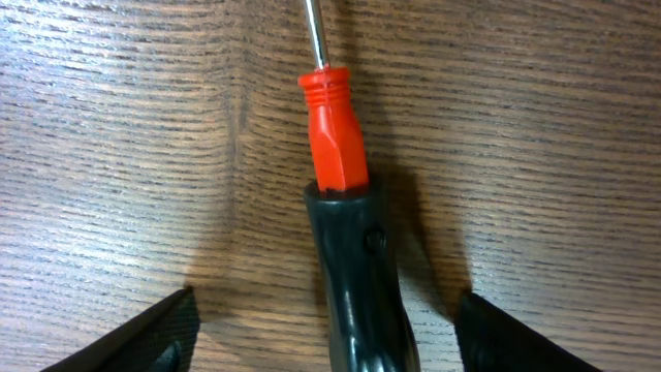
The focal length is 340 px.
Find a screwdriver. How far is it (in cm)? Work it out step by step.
Position in the image: (370, 332)
Opposite edges: (304, 194), (380, 182)
Span in the image = √((380 − 304)² + (194 − 182)²) = 77 px
Actual span ≈ 1.6 cm
Distance from the camera = focal length × actual span ÷ span in the image = 340 × 1.6 ÷ 77 = 7.1 cm
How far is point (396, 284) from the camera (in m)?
0.076
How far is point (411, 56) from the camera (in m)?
0.072
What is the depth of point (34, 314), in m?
0.098
